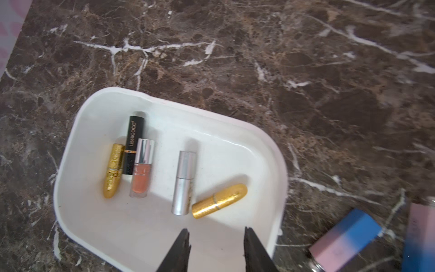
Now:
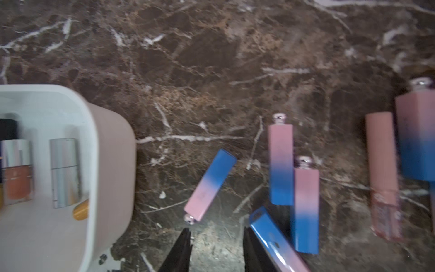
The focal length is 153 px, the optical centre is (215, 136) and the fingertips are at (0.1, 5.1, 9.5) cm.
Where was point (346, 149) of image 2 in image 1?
out of view
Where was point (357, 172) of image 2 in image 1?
out of view
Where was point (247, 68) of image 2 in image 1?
[396, 138]
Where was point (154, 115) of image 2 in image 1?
[285, 154]
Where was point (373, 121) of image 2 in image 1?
out of view
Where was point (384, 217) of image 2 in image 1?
out of view
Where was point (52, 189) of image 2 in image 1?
[172, 195]
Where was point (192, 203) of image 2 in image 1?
[326, 256]
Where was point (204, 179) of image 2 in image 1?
[343, 238]
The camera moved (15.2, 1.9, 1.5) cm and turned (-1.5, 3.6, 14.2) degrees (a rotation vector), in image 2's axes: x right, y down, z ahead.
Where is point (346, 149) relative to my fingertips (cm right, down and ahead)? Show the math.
In image 1: out of view, so can't triangulate
Depth by eye ≈ 15.0 cm
Right of the camera = (x - centre x) × depth / focal length = (346 - 215) × 15.0 / 153 = 12.8 cm
Down from the camera = (y - centre y) × depth / focal length = (149 - 136) × 15.0 / 153 = 1.3 cm
Offset = (right, down, depth) - fingertips = (12.8, 1.3, 15.0) - (0.1, 5.1, 9.5) = (12.7, -3.8, 5.5) cm
Would the fingertips close on that exact spot? no
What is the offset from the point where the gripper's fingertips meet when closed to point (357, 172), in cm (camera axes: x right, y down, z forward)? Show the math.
In image 1: out of view, so can't triangulate
Depth by eye ≈ 14.8 cm
Right of the camera ≈ 13.8 cm
Down from the camera ≈ 3.3 cm
Offset = (right, down, depth) - fingertips = (13.8, 3.3, 14.8) - (0.1, 5.1, 9.5) = (13.7, -1.8, 5.3) cm
Would the fingertips close on that exact spot? no
